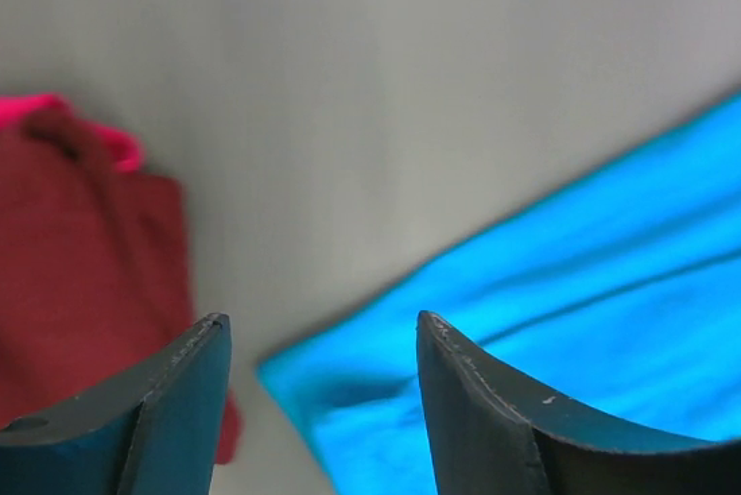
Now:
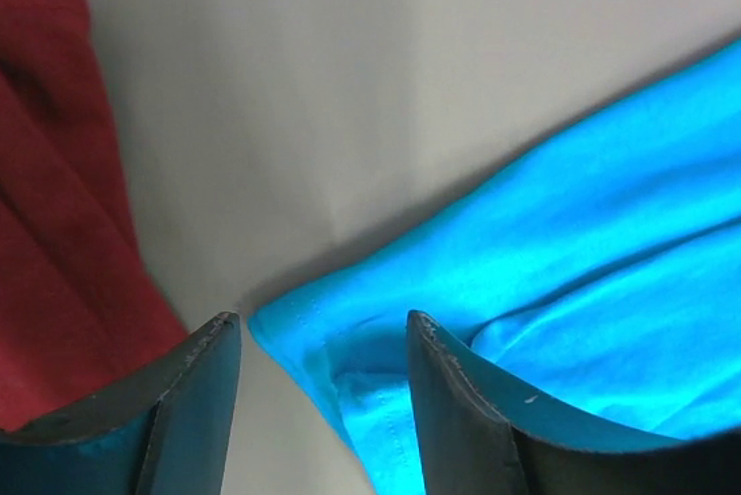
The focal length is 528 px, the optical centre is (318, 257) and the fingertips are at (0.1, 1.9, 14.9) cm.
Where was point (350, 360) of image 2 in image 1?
[321, 397]
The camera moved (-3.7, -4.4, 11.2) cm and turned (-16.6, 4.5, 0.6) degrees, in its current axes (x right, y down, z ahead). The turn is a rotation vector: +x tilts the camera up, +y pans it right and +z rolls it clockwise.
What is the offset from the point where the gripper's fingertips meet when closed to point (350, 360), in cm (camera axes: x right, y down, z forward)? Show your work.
Match in image 1: (321, 397)
Lens distortion: small
Without the rotation = (321, 397) rotated by (16.6, -4.5, -0.6) degrees = (280, 241)
Shift in y = 241 − 360 = -119 px
Pixels from centre = 241 − 257 = -16 px
Depth = (focal length × move down − pixels from centre × move ahead) ÷ shift = (528 × (-4.4) − (-16) × 11.2) ÷ (-119) = (-2323.2 − (-179.2)) ÷ (-119) = -2144 ÷ (-119) = 18.0 cm
Right of the camera = (x − centre x) × depth ÷ focal length = (350 − 318) × 18.0 ÷ 528 = 1.1 cm
Down from the camera = (y − centre y) × depth ÷ focal length = (360 − 257) × 18.0 ÷ 528 = 3.5 cm
Offset = (right, down, depth) − fingertips = (1.1, 3.5, 18.0) − (0.1, 1.9, 14.9) = (1.0, 1.6, 3.1) cm
Would the fingertips close on that exact spot? no
